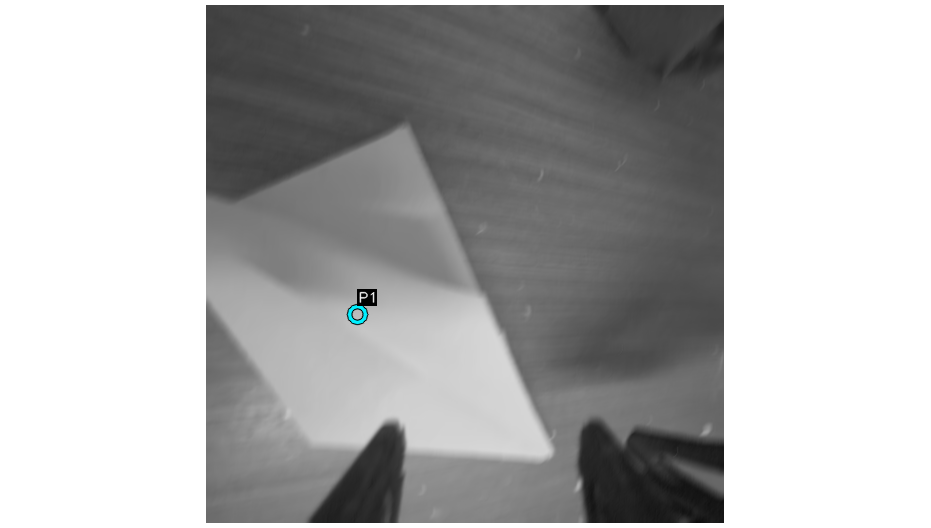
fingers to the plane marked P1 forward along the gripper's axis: 6.5 cm
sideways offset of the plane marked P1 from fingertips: left 5.7 cm
